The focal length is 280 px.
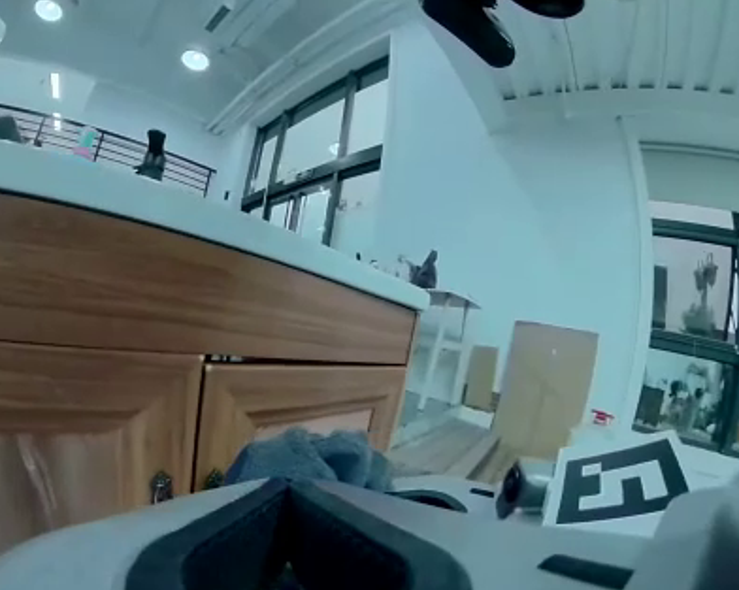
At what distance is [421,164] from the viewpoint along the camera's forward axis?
292.7 cm

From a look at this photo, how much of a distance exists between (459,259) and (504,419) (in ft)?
4.42

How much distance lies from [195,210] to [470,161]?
2962 millimetres

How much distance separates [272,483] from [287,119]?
5978mm

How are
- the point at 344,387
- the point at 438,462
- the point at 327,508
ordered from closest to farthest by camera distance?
the point at 327,508
the point at 344,387
the point at 438,462

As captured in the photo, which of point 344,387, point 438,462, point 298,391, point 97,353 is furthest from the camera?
point 438,462

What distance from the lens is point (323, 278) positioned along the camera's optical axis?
0.782 ft

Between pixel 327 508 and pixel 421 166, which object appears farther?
pixel 421 166

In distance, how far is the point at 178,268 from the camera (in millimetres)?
138

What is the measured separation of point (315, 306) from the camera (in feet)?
0.77

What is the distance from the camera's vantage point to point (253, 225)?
7.06 inches

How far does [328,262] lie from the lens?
240 millimetres

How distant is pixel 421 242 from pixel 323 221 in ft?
5.56

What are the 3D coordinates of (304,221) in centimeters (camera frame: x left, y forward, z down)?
(93.1, 418.0, -112.0)

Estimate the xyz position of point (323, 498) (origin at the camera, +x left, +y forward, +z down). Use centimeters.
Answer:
(1.2, 8.0, 6.8)

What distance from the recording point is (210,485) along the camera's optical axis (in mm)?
151

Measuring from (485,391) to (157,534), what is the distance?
242.3cm

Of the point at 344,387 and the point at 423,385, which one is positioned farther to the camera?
the point at 423,385

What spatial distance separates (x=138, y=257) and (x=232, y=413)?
4.77 inches

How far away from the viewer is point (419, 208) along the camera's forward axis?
9.403 feet

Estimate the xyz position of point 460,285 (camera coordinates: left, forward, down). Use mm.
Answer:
(-783, 2520, -88)

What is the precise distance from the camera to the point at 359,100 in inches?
155.87

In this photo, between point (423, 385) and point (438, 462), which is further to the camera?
point (423, 385)
